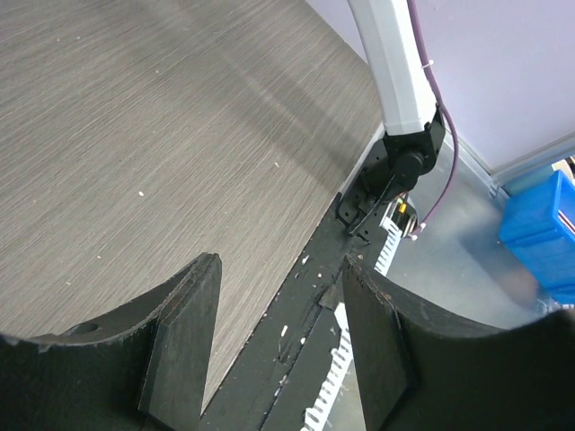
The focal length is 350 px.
Comparing the black strip located at (296,341) with the point at (199,380), the object at greater depth is the black strip located at (296,341).
Measured in 3D, the distance from the point at (260,110) to the point at (144,349) is 47.8 cm.
Along the camera's viewing axis, the point at (144,349) is 7.0 cm out.
The point at (30,313) has a depth from the camera of 29.9 cm.
Between the point at (215,339) and the point at (357,247), the object deeper in the scene is the point at (357,247).
